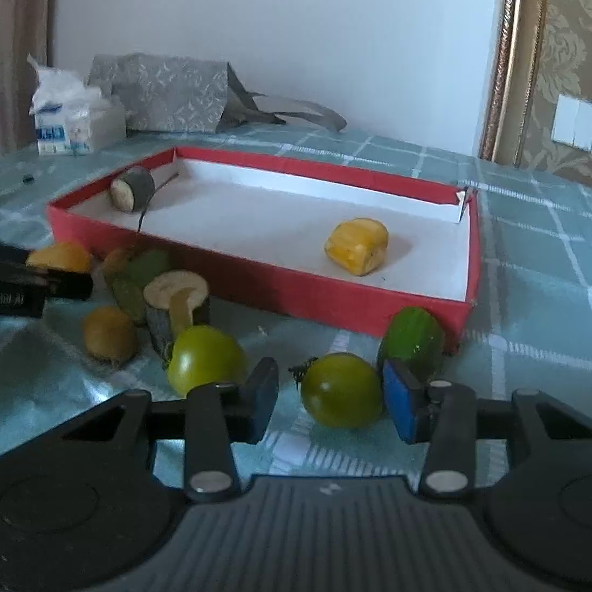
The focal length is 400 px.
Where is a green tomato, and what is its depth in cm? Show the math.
Position in the image: (342, 394)
Edges: (341, 352), (341, 427)
Apparent size = 427 − 352 = 75 px
Actual size ≈ 3.1 cm
Depth = focal length × actual size / apparent size = 400 × 3.1 / 75 = 16.5 cm
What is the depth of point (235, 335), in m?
0.216
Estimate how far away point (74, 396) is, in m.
0.161
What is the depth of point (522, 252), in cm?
33.8
